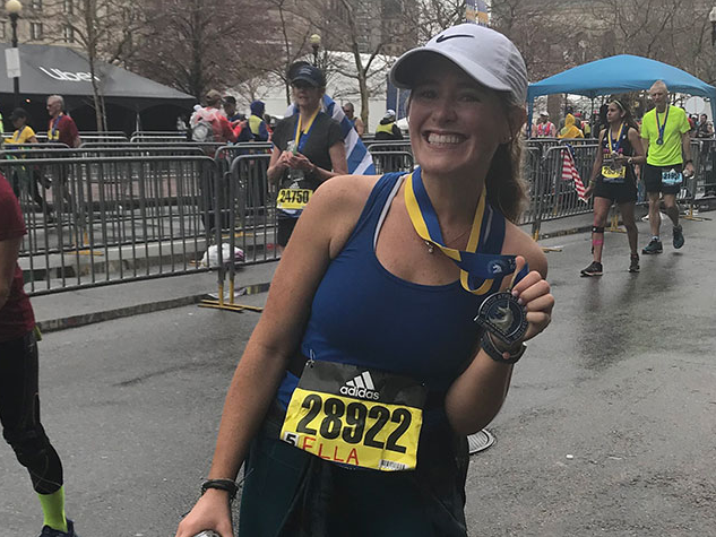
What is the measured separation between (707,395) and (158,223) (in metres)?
6.12

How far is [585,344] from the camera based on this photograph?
802 centimetres

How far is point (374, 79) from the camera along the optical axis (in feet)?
144

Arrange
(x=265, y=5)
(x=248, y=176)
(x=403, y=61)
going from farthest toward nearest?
1. (x=265, y=5)
2. (x=248, y=176)
3. (x=403, y=61)

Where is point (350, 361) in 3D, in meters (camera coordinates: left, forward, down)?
(0.02, 2.03, 0.19)

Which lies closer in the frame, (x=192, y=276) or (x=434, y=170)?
(x=434, y=170)

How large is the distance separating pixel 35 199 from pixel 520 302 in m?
8.22

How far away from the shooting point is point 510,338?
1.85m

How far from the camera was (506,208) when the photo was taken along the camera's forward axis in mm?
2251

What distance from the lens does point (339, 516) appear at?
2.03m

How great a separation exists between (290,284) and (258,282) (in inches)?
329

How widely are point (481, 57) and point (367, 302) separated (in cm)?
53

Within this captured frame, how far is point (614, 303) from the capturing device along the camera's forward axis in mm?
9756

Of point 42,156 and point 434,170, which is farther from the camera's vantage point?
point 42,156

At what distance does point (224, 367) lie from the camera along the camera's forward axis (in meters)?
7.18

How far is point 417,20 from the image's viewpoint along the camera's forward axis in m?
39.4

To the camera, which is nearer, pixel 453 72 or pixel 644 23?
pixel 453 72

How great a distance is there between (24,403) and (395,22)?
1439 inches

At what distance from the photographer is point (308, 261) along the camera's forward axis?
6.83 feet

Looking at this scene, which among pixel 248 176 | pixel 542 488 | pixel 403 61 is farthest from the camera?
pixel 248 176

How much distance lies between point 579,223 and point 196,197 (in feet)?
27.0

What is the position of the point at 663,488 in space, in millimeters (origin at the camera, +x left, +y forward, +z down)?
(-1539, 4952, 1111)

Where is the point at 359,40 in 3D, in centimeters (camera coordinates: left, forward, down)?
(-5, 3893, -888)
